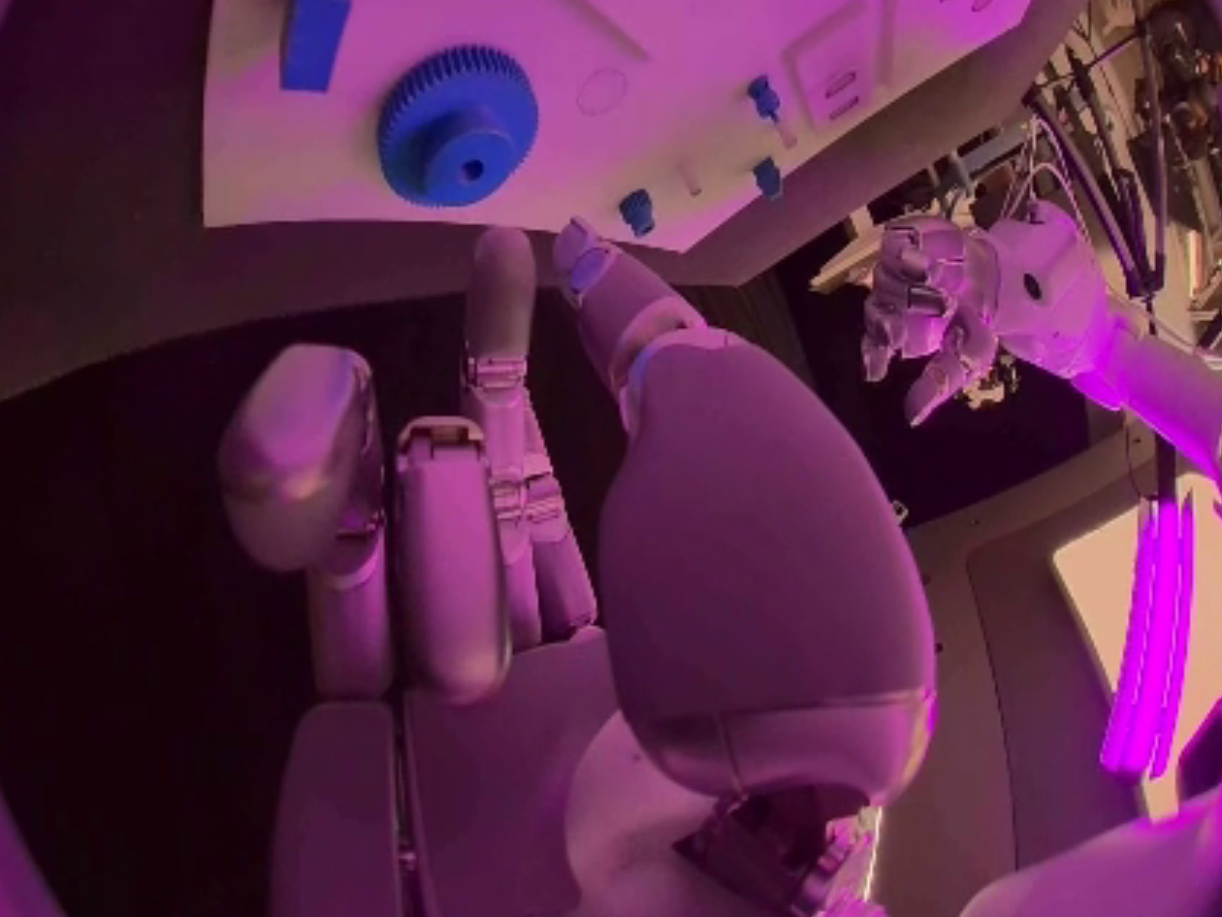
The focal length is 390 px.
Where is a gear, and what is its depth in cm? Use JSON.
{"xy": [458, 120], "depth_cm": 10.6}
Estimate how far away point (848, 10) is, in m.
0.133
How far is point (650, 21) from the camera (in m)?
0.112
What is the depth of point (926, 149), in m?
0.400
